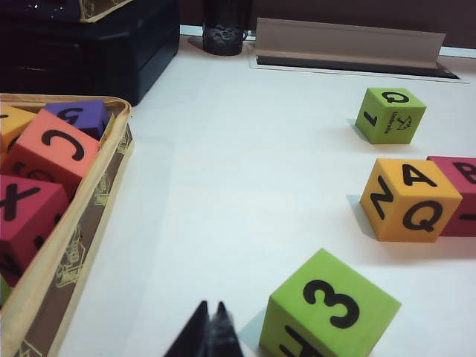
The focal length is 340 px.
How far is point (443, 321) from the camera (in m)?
0.229
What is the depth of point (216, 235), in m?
0.273
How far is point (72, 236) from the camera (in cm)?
20.7
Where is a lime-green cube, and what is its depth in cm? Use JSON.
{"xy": [390, 113], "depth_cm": 38.4}
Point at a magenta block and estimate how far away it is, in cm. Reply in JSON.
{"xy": [458, 169], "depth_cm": 28.8}
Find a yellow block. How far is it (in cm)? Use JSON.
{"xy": [409, 200], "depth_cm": 25.6}
